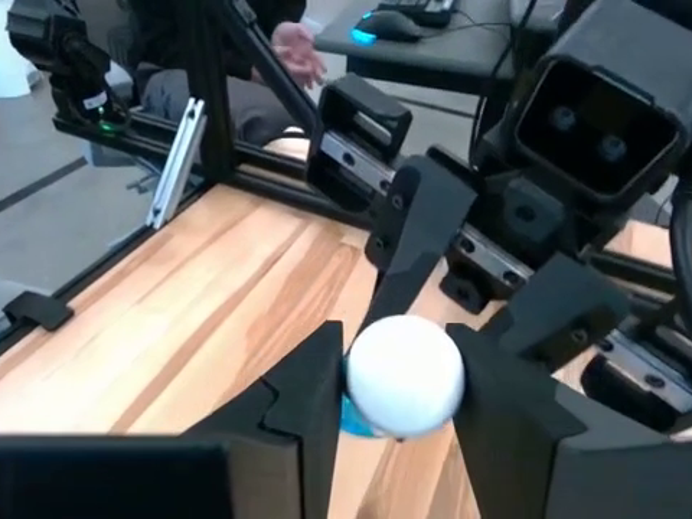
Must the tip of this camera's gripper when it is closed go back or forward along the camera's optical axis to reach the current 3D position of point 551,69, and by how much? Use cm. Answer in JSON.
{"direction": "forward", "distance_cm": 4.0}

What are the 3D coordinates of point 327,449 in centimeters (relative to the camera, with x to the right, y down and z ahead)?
(-0.3, 3.4, 8.3)

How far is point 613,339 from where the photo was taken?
0.572ft

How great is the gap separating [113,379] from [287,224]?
248 millimetres

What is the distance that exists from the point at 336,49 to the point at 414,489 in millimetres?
750

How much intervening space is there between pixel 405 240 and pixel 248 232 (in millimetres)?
388

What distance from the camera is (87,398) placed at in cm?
37.2

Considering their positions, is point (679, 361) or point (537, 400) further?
point (679, 361)

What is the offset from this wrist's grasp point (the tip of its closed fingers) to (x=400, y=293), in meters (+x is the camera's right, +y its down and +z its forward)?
(0.007, -0.007, 0.055)

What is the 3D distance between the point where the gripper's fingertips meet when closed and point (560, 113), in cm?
10.2

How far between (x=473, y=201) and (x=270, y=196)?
434 millimetres

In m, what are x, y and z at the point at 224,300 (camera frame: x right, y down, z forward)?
(-0.118, 0.040, 0.456)

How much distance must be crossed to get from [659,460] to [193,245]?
51.2cm

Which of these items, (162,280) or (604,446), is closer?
(604,446)

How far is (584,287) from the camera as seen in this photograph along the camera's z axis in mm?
155

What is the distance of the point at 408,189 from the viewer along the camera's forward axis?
0.575 ft

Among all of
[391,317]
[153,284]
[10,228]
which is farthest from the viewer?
[10,228]

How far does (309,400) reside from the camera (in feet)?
0.23

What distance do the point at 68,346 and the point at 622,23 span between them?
0.45 metres

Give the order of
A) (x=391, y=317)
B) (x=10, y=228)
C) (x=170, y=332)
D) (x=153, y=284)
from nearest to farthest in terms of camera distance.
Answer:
(x=391, y=317) < (x=170, y=332) < (x=153, y=284) < (x=10, y=228)

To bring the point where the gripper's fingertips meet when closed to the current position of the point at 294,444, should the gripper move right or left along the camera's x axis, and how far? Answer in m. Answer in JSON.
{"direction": "left", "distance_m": 0.018}

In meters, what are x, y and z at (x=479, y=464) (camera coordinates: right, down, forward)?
(0.024, 0.037, 0.082)

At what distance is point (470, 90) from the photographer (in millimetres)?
822

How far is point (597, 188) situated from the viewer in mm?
160

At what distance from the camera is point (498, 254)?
0.18 metres

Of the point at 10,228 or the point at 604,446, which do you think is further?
the point at 10,228

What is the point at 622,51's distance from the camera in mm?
147
